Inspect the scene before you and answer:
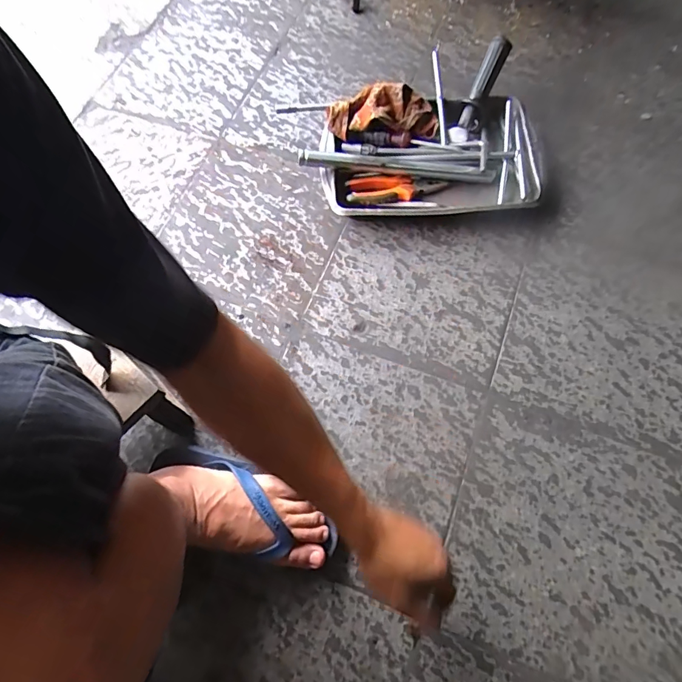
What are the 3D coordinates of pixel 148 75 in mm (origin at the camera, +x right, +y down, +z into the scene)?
(-391, -538, 886)

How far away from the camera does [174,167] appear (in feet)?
2.612

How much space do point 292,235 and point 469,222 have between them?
29.1cm

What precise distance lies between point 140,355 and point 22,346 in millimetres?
135

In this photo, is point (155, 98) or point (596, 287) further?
point (155, 98)

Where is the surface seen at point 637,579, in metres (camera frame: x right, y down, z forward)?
(0.358, 0.288, 0.527)

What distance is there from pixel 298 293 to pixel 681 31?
2.813 feet

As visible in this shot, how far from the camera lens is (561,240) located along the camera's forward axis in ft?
2.338

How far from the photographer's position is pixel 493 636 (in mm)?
513

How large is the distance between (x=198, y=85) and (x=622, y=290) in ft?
2.814

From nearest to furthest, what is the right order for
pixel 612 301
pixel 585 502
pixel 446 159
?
1. pixel 585 502
2. pixel 612 301
3. pixel 446 159

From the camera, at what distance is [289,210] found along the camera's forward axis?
751 mm

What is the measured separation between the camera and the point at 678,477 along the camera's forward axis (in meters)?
0.566

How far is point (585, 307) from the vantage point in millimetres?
661

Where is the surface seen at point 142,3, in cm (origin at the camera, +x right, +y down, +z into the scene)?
(-43.7, -74.4, 96.4)

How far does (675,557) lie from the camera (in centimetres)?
53.2

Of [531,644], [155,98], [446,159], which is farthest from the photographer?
[155,98]

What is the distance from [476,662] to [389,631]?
103 millimetres

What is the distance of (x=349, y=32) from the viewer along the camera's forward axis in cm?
89.3

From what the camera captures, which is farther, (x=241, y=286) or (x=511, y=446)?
(x=241, y=286)

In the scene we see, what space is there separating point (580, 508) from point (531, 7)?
99.5cm

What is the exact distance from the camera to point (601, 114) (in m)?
0.779

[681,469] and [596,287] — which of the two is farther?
[596,287]
